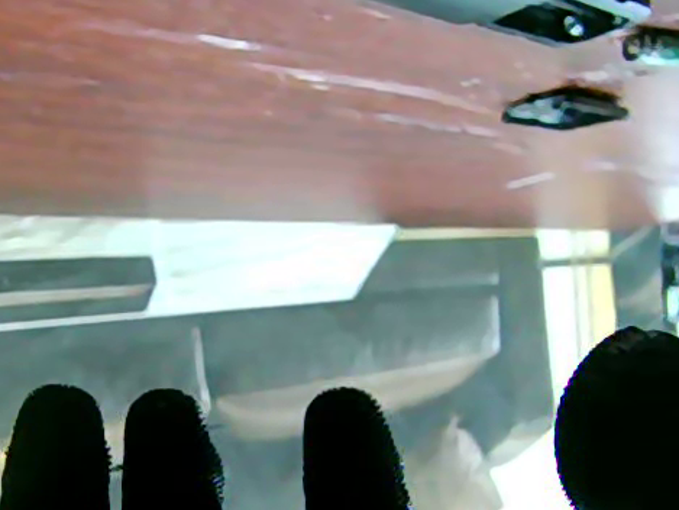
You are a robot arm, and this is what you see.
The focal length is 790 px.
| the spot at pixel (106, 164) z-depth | 43 centimetres |
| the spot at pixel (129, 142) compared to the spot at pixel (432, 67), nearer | The spot at pixel (432, 67) |
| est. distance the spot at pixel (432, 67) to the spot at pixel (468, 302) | 66 centimetres |
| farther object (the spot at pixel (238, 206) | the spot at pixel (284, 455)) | The spot at pixel (284, 455) |
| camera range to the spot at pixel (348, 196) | 63 centimetres |
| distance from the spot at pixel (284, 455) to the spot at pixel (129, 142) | 43 centimetres |
